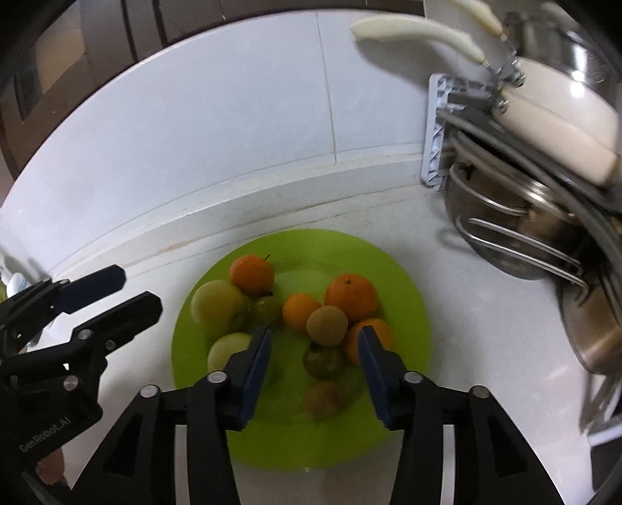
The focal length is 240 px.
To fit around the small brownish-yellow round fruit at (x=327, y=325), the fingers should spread 0.027 m.
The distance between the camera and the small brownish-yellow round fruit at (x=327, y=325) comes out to 0.158 m.
